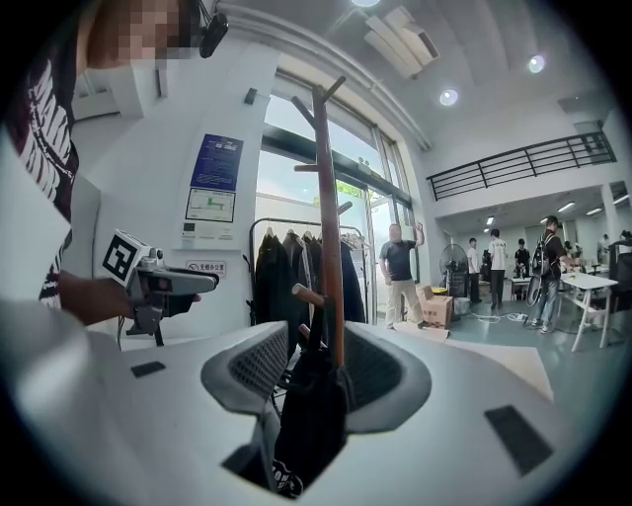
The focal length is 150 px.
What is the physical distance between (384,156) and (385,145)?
75.6cm

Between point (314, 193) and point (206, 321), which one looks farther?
point (314, 193)

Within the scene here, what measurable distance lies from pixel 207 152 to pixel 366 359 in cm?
128.1

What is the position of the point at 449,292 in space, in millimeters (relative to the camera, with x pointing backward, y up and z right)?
(-2385, -836, 2732)

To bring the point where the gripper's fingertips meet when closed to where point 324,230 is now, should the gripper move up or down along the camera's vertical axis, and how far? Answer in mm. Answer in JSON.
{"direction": "up", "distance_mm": 90}

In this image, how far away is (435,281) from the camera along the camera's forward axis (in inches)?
117.54

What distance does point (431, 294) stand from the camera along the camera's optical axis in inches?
89.40

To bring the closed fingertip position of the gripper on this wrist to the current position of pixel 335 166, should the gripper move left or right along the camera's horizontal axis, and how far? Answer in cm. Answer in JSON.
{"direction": "right", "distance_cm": 26.3}

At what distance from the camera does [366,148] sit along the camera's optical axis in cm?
264.1

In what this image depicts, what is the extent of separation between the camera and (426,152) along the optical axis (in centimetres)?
358.5

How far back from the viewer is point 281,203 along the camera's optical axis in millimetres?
1450

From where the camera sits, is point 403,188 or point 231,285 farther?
point 403,188

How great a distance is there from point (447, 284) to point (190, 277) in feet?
12.342

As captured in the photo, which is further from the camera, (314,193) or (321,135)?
(314,193)

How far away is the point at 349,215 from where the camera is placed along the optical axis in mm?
1969

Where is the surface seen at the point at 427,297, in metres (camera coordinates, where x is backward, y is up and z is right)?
(-2.152, -0.804, 1.904)

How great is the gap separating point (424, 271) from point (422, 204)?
1563 mm

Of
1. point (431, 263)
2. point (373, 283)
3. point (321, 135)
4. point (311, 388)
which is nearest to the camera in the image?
point (311, 388)

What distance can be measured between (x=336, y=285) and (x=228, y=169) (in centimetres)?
107.2

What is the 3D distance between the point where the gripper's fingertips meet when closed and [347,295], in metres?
0.891

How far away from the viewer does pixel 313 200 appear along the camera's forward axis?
1682mm

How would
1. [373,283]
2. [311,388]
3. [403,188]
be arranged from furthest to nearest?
[403,188] → [373,283] → [311,388]

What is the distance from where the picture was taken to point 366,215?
84.93 inches

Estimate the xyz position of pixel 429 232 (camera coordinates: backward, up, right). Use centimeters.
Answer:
(-300.8, 43.4, 266.0)

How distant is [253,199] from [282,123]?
1.387m

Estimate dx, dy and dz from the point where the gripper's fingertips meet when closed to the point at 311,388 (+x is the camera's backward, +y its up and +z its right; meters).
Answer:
(-0.079, -0.164, 0.000)

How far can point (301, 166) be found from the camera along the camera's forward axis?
0.337 meters
